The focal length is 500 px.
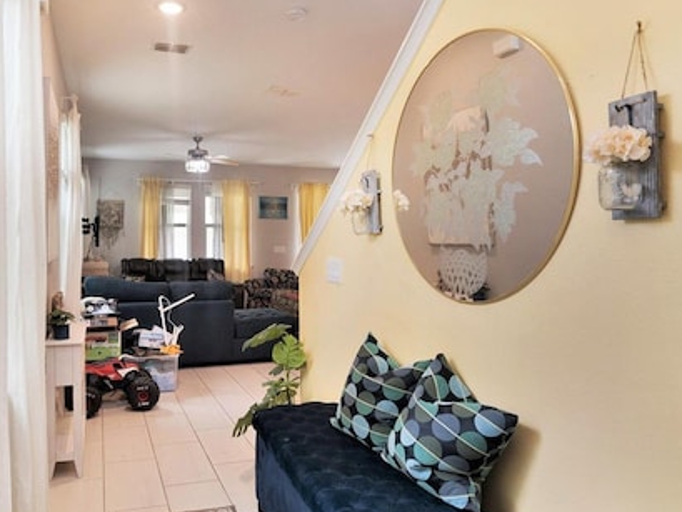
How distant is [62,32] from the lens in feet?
9.93

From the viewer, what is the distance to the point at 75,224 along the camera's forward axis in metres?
4.15

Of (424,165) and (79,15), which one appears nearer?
(424,165)

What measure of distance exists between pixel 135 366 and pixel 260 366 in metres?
1.57

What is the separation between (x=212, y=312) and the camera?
537 cm

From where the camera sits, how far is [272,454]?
2.20m

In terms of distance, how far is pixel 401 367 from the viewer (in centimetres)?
216

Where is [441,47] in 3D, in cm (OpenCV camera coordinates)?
(37, -81, 199)

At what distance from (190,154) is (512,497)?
5.41 meters

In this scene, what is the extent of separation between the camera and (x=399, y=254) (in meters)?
2.25

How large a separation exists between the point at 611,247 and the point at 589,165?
9.0 inches

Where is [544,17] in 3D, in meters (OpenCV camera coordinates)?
(0.59, -0.71, 1.59)

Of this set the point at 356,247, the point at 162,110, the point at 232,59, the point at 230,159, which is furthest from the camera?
the point at 230,159

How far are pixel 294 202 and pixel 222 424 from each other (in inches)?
252

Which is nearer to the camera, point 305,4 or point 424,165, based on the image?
point 424,165

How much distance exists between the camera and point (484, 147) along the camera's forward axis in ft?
5.88

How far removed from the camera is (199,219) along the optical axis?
8.87m

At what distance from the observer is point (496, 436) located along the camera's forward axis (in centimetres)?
163

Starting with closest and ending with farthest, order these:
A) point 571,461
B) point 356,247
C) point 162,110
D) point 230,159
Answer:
point 571,461, point 356,247, point 162,110, point 230,159

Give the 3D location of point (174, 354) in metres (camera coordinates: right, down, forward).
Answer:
(-1.52, 0.89, 4.37)

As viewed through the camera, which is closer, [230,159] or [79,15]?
[79,15]

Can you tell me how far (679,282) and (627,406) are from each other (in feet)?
1.11

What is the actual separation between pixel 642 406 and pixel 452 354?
2.25 feet
